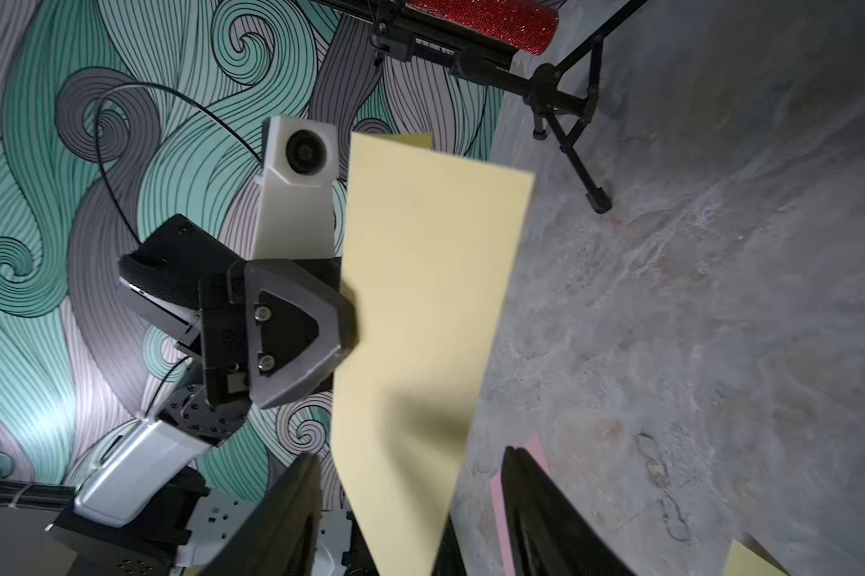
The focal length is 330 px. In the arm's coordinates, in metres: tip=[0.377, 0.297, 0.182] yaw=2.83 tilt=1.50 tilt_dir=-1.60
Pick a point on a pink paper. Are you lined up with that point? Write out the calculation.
Pink paper: at (499, 497)
Spot straight below the gripper: (862, 518)
Error right in the image: about 0.019 m (measured in the arm's xy plane; from this camera angle, the point appears left of the landing spot)
Error up in the image: about -0.011 m (measured in the arm's xy plane; from this camera angle, the point appears above the landing spot)
Image right, in the arm's axes = (cos(yaw), sin(yaw)) = (cos(2.83), sin(2.83)) = (-0.952, 0.307)
Image up, in the arm's axes = (-sin(yaw), cos(yaw)) = (-0.307, -0.952)
Move = error right * image right + error up * image up = 0.019 * (-0.952, 0.307) + (-0.011) * (-0.307, -0.952) = (-0.015, 0.016) m
Target = tip + move = (0.377, 0.297) + (-0.015, 0.016) = (0.362, 0.313) m
Distance to move = sqrt((-0.015)^2 + 0.016^2) = 0.022 m
Lined up (within 0.02 m)? 0.022 >= 0.02, so no
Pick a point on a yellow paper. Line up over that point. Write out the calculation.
Yellow paper: at (437, 208)
Spot straight below the gripper: (862, 518)
Error right in the image: about 0.064 m (measured in the arm's xy plane; from this camera angle, the point appears left of the landing spot)
Error up in the image: about 0.027 m
Image right, in the arm's axes = (cos(yaw), sin(yaw)) = (cos(2.83), sin(2.83)) = (-0.952, 0.307)
Image up, in the arm's axes = (-sin(yaw), cos(yaw)) = (-0.307, -0.952)
Move = error right * image right + error up * image up = 0.064 * (-0.952, 0.307) + 0.027 * (-0.307, -0.952) = (-0.069, -0.006) m
Target = tip + move = (0.377, 0.297) + (-0.069, -0.006) = (0.308, 0.291) m
Distance to move = sqrt((-0.069)^2 + (-0.006)^2) = 0.069 m
Lined up before the move (within 0.02 m)? 0.069 >= 0.02, so no
